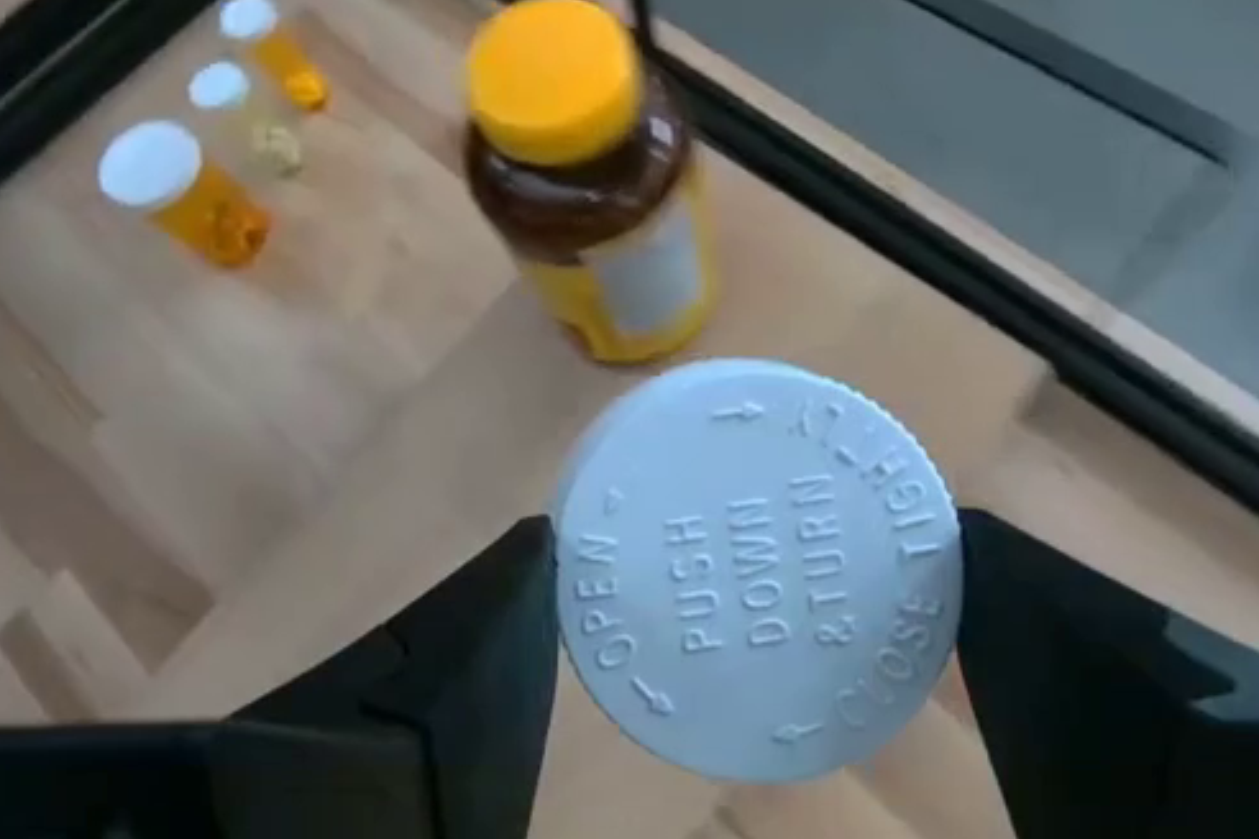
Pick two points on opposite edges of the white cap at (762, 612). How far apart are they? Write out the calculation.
True size ≈ 4.9 cm
Edge pixels: (745, 359), (774, 780)
Size in pixels = √((774 − 745)² + (780 − 359)²) = 422 px
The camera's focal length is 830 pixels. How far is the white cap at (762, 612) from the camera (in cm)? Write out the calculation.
Depth = focal length × true size ÷ size in pixels = 830 × 4.9 ÷ 422 = 9.6 cm
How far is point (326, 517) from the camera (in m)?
0.33
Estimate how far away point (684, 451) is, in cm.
10.0
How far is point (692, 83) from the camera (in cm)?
40.8
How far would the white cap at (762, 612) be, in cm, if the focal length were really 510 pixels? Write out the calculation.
Depth = focal length × true size ÷ size in pixels = 510 × 4.9 ÷ 422 = 5.9 cm
